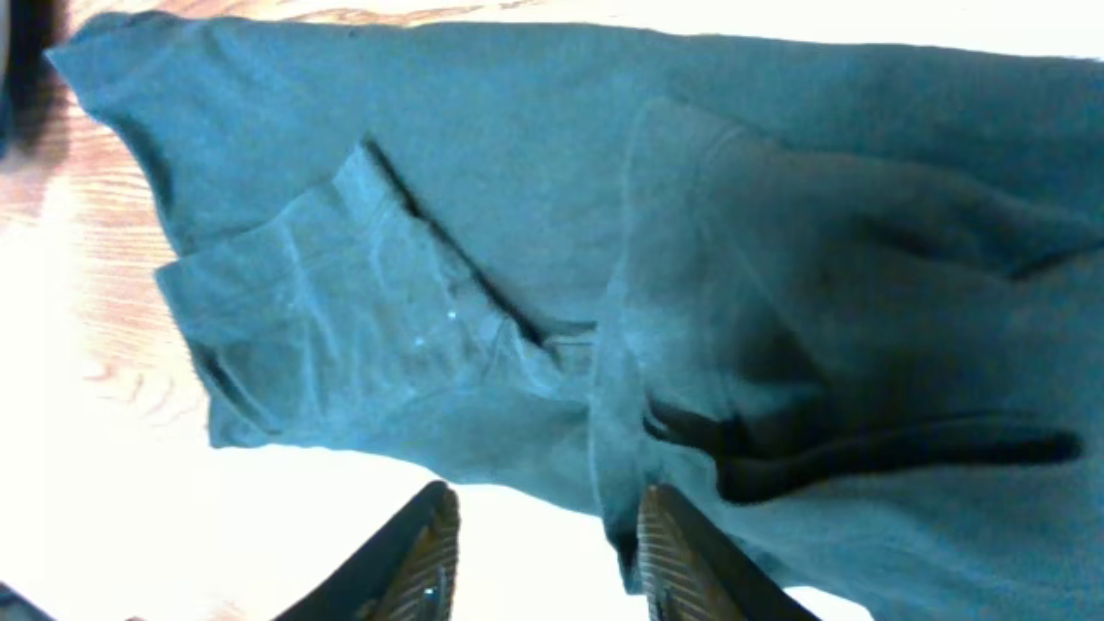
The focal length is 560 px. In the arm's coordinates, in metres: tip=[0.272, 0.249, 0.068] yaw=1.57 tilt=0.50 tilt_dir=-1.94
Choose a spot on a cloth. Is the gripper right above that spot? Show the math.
Cloth: pixel (595, 261)
Spot straight below the gripper: (649, 393)
Offset right in the picture ≈ -0.019 m
Offset up in the picture ≈ 0.032 m
Picture right, in the arm's axes = (cos(yaw), sin(yaw)) = (cos(1.57), sin(1.57)) = (0.001, 1.000)
Picture up, in the arm's axes = (-sin(yaw), cos(yaw)) = (-1.000, 0.001)
Move = offset right · picture right + offset up · picture up = -0.019 · (0.001, 1.000) + 0.032 · (-1.000, 0.001) = (-0.032, -0.019) m
New position = tip + move = (0.272, 0.249) + (-0.032, -0.019) = (0.240, 0.230) m
Distance to move = √((-0.032)² + (-0.019)²) = 0.037 m
Lined up (within 0.02 m)? 0.037 ≥ 0.02, so no
